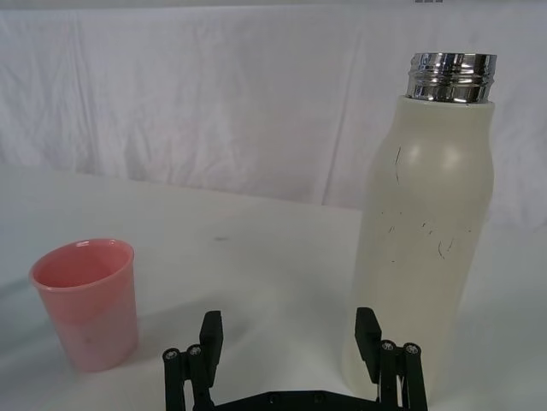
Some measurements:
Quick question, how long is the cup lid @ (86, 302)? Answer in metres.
0.100
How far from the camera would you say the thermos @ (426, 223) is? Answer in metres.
0.174
